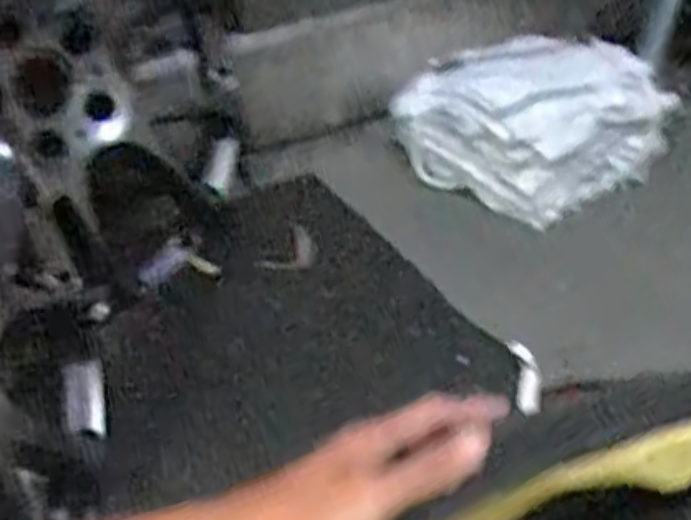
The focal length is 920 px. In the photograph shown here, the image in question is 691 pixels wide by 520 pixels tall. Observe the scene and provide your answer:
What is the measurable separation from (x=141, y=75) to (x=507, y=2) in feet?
1.83

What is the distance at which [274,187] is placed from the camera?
3.928ft

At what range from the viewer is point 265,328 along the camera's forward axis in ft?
3.29

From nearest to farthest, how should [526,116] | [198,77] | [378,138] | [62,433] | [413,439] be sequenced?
[413,439]
[62,433]
[526,116]
[198,77]
[378,138]

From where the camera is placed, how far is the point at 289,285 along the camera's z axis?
1.02 meters

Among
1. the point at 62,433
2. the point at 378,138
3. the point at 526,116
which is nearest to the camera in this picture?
the point at 62,433

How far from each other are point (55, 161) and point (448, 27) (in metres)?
0.60

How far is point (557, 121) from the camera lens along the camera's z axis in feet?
3.25

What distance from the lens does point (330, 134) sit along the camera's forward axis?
1.21 meters

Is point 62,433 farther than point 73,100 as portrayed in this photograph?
No

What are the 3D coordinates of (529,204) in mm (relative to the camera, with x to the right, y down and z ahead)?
(213, -64, 1066)

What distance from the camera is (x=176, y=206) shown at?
109.2 centimetres

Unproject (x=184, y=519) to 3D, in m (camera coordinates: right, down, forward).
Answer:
(-0.067, 0.109, 0.387)

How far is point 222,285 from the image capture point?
103.6 centimetres

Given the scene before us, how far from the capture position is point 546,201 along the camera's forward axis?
105.1cm

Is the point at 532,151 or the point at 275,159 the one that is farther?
the point at 275,159

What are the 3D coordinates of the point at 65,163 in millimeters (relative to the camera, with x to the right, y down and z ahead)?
(-271, -94, 907)

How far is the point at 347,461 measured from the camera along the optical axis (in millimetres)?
421

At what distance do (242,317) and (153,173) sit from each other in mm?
184

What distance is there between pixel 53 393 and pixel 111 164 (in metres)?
0.29

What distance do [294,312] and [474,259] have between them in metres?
0.25

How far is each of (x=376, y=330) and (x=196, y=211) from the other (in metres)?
0.30
